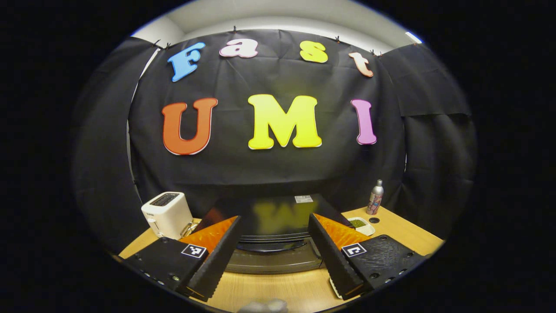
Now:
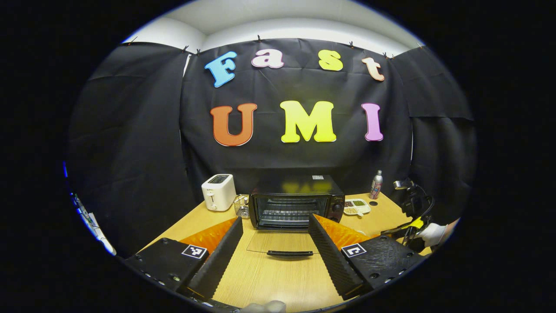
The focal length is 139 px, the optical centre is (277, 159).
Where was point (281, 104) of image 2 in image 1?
[250, 99]
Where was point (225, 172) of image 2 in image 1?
[176, 189]
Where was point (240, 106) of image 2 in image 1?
[197, 102]
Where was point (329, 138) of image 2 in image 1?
[313, 142]
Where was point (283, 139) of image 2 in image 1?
[251, 144]
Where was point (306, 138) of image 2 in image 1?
[283, 143]
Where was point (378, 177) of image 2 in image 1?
[379, 188]
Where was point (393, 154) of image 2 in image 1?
[386, 159]
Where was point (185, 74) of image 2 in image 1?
[146, 69]
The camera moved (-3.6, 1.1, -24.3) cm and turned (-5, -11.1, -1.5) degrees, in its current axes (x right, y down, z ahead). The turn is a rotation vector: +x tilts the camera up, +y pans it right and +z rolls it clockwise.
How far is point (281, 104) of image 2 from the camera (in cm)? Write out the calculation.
Match in image 1: (250, 99)
Lens distortion: too large to triangulate
Depth ≈ 84.6 cm
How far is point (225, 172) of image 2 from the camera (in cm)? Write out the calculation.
Match in image 1: (176, 189)
Lens distortion: too large to triangulate
Depth ≈ 91.0 cm
